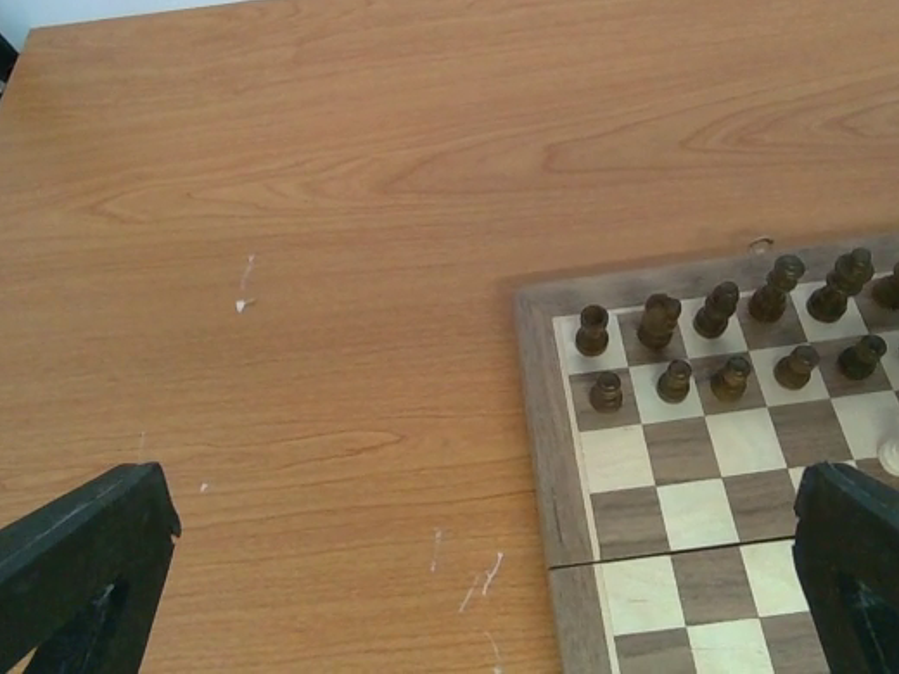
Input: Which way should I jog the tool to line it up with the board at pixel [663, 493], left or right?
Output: Right.
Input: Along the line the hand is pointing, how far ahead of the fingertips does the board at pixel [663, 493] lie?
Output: ~6.5 inches.
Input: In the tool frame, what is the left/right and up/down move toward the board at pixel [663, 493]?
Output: 3.3 inches right; 6.1 inches down.
